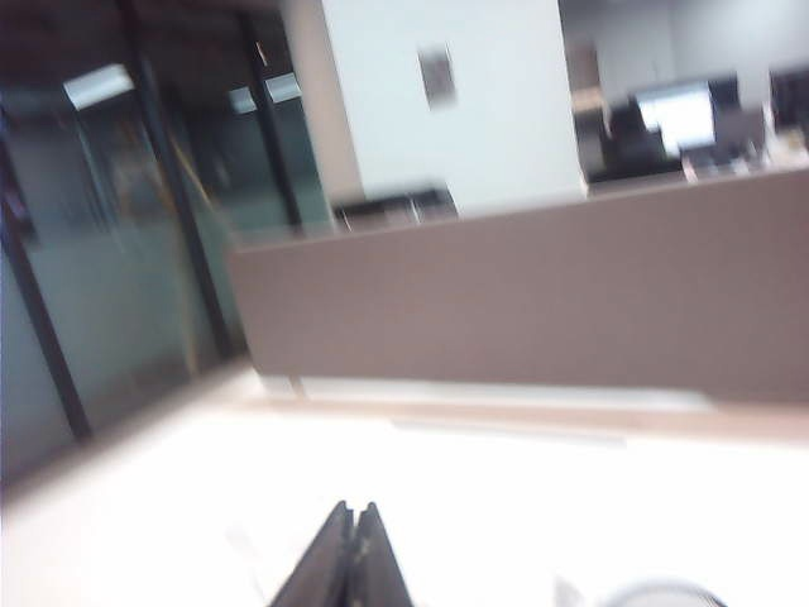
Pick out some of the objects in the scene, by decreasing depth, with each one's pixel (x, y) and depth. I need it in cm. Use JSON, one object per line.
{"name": "computer monitor", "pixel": [724, 91], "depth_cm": 360.1}
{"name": "computer monitor", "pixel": [683, 114], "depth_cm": 346.6}
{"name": "black office chair", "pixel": [630, 149], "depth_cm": 307.5}
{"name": "brown desk partition", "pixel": [702, 287], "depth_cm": 78.5}

